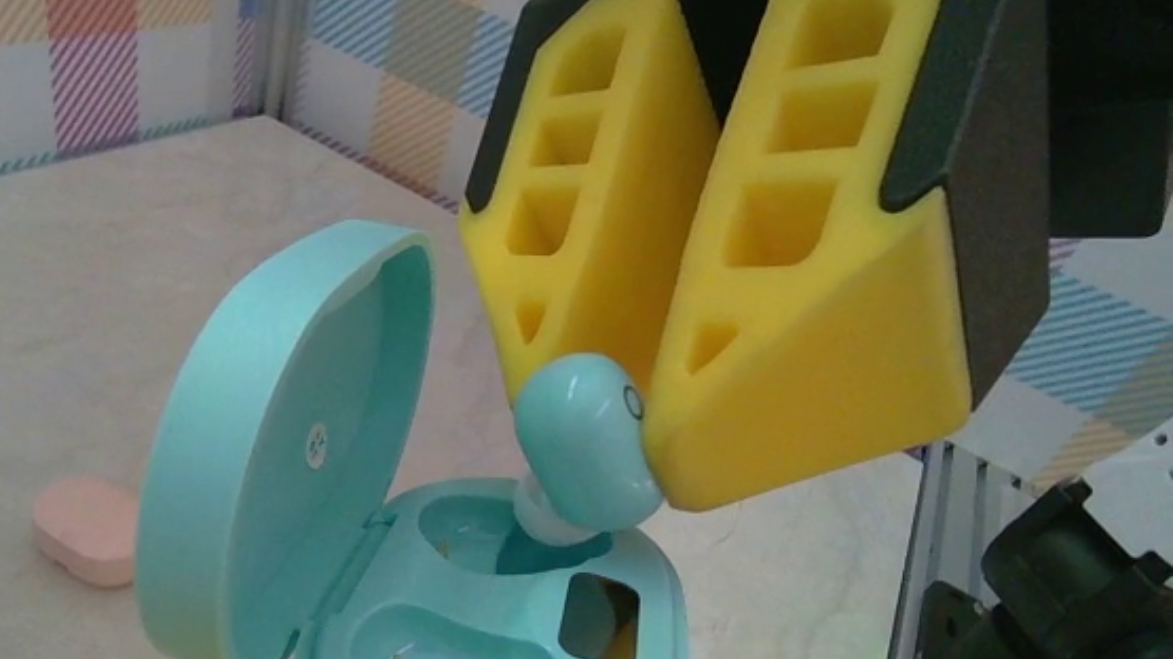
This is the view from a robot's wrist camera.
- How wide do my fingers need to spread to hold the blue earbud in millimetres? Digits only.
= 13
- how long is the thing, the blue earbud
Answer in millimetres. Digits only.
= 20
